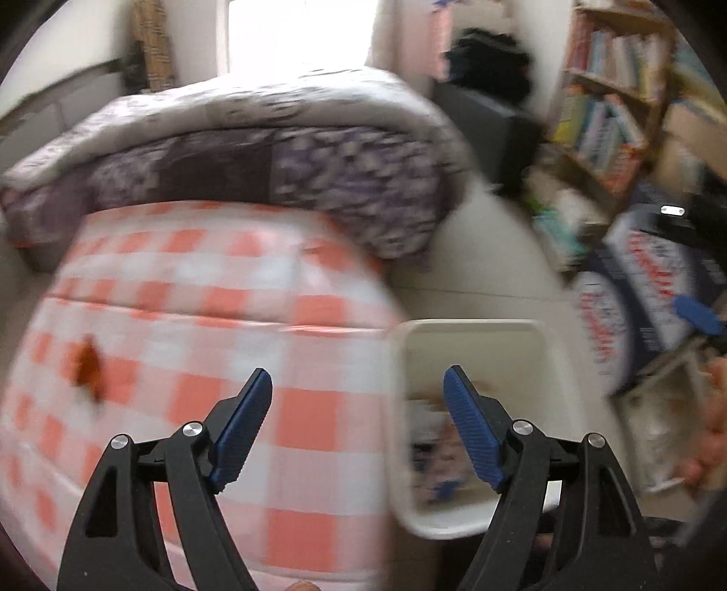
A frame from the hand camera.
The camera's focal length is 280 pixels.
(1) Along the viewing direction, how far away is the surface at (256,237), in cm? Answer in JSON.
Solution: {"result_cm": 36.6}
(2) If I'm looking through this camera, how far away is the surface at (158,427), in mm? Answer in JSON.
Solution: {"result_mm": 197}
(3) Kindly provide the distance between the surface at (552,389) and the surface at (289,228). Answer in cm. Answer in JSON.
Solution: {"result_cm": 41.6}
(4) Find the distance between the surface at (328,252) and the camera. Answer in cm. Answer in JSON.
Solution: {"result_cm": 37.1}
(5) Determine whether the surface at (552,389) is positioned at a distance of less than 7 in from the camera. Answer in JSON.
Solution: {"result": false}
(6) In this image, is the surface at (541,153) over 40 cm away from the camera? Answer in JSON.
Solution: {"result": true}
